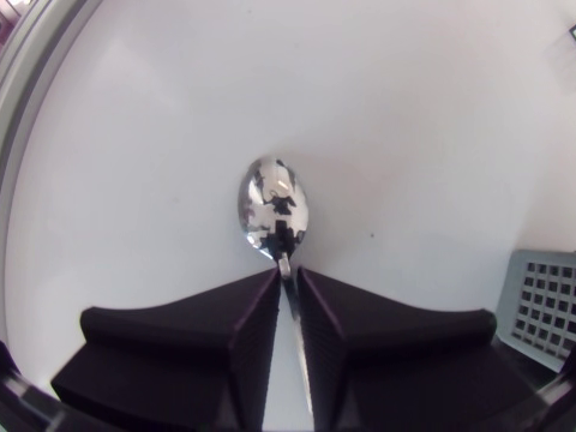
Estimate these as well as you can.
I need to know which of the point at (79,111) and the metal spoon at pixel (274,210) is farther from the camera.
The point at (79,111).
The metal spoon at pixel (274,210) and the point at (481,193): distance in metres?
0.10 m.
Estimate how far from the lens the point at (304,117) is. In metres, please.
0.12 m.
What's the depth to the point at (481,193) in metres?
0.11 m.
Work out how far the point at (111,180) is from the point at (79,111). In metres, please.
0.06 m.
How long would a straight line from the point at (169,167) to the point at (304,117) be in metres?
0.07 m.
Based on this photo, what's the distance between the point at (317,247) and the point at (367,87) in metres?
0.08 m.
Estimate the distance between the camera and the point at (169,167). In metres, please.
0.12 m.
